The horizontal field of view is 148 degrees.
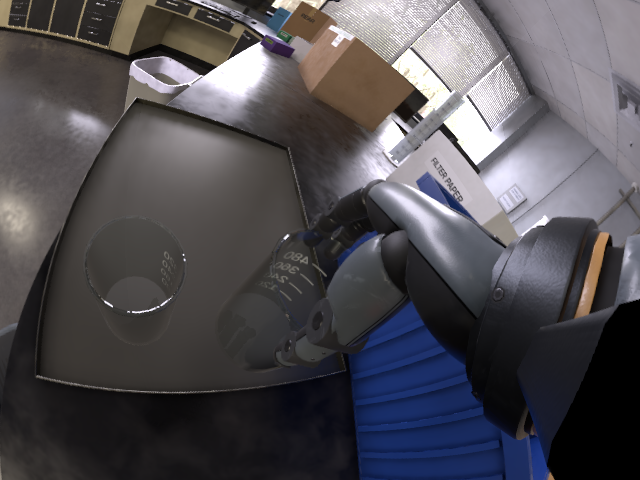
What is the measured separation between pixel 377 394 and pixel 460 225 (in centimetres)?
29.6

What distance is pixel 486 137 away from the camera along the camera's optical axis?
3.954 metres

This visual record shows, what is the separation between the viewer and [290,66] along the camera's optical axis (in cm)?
122.6

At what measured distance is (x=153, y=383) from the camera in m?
0.178

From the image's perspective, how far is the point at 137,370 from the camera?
0.175 meters

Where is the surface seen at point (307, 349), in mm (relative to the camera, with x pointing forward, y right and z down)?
(114, -6, 54)

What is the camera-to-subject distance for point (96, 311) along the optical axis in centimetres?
17.5

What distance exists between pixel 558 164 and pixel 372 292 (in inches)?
197.44

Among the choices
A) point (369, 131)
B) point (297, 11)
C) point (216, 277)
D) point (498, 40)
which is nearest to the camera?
point (216, 277)

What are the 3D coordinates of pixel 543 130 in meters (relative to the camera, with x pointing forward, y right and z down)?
(3.005, 4.235, -2.075)

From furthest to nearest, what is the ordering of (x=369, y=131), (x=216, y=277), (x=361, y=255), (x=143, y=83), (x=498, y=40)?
(x=498, y=40) > (x=369, y=131) > (x=143, y=83) > (x=216, y=277) > (x=361, y=255)

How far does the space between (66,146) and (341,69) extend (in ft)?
5.668

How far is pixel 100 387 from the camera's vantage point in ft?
0.437

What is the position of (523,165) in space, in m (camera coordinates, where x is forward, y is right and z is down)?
(3.337, 3.742, -1.370)

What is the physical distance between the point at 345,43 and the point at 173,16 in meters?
2.862

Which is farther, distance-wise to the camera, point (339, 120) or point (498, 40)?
point (498, 40)

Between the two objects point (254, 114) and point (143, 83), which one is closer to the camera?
point (254, 114)

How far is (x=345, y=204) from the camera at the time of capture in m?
0.156

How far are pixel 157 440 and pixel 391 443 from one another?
264 mm

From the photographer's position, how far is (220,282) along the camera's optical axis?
0.295m

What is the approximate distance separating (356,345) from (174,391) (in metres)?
0.211

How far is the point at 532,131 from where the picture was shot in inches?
126.86

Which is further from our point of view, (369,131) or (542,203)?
(542,203)
